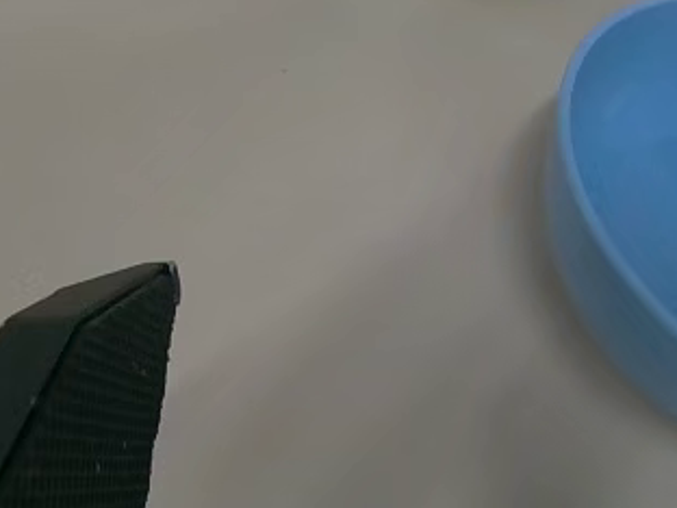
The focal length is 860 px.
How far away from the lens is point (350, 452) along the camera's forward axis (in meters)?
0.199

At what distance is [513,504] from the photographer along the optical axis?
199 mm

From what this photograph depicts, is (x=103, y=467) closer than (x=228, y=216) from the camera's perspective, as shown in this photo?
Yes

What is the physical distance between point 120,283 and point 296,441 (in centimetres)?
11.1

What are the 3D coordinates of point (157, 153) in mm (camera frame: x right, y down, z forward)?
(-49, -28, 234)

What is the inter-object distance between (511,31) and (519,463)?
151 mm

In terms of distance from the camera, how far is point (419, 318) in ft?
0.730

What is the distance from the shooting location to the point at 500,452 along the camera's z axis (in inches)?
8.12

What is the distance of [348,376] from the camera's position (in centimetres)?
20.9

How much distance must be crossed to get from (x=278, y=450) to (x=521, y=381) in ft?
0.214

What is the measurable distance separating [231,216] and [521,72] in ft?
0.373

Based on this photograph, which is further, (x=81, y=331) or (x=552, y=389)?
(x=552, y=389)

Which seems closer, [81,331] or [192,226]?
[81,331]

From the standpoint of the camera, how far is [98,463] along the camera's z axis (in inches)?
3.10

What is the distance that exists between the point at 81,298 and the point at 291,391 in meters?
0.121

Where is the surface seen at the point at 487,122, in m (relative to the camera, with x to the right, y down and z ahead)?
(0.046, -0.041, 0.264)

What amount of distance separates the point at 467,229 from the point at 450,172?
0.020m

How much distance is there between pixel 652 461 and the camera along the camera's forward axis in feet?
0.693

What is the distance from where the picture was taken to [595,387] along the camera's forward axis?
0.222m

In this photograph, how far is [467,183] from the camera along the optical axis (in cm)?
25.0

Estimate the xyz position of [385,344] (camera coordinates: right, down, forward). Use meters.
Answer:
(0.012, 0.022, 0.216)
